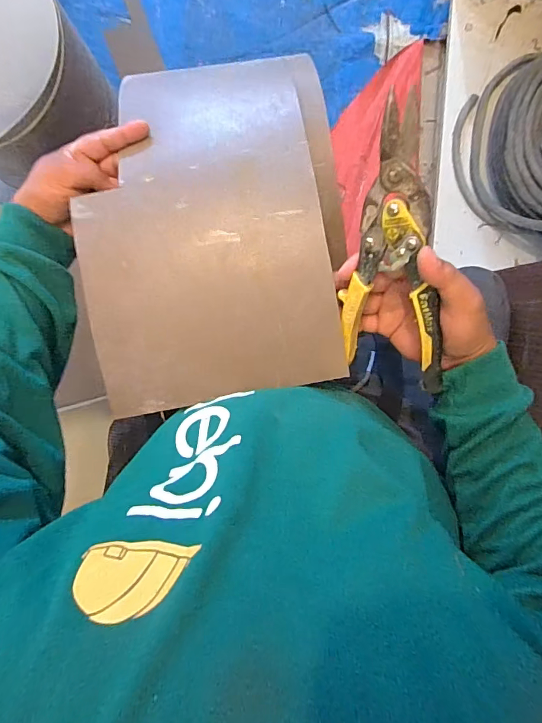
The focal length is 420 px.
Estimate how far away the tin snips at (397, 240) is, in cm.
35.5
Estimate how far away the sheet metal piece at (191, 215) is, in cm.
41.6
